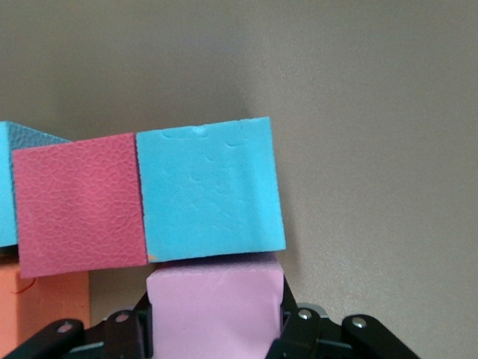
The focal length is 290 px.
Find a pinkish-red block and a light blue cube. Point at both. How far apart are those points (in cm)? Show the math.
Pinkish-red block: pixel (80, 209), depth ~ 13.0 cm
Light blue cube: pixel (211, 203), depth ~ 12.5 cm
Offset across the image ~ 6.0 cm
Depth offset = 13.0 - 12.5 = 0.5 cm
Distance = sqrt(offset across the image**2 + depth offset**2) = sqrt(6.0**2 + 0.5**2) = 6.0 cm
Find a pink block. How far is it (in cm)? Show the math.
Pixel: (216, 306)
Opposite edges: (152, 306), (279, 306)
Apparent size = 279 - 152 = 127 px
True size ~ 5.3 cm
Depth = focal length * true size / apparent size = 290 * 5.3 / 127 = 12.1 cm
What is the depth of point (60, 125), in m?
0.20
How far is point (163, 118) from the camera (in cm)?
19.2
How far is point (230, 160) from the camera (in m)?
0.12
